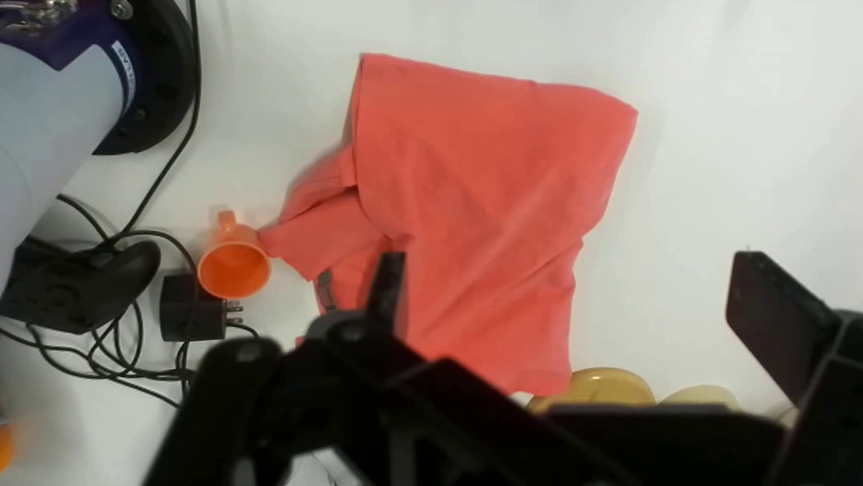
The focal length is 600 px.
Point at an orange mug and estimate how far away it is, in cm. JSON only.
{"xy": [234, 270], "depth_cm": 51.7}
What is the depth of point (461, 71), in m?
0.48
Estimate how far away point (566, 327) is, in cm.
61.8
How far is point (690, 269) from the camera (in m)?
0.63
